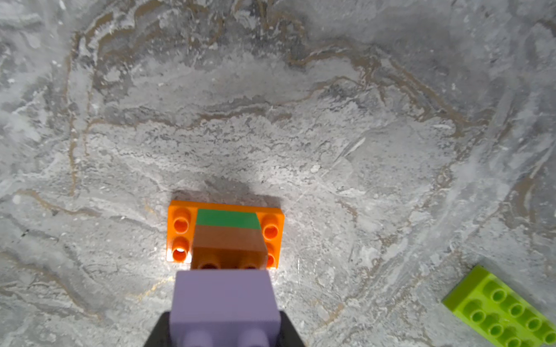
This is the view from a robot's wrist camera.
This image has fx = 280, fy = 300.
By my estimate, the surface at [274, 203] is 16 cm from the camera.
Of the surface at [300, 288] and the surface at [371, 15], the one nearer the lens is the surface at [371, 15].
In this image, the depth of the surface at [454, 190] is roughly 19 cm.
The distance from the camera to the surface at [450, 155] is 18 cm.
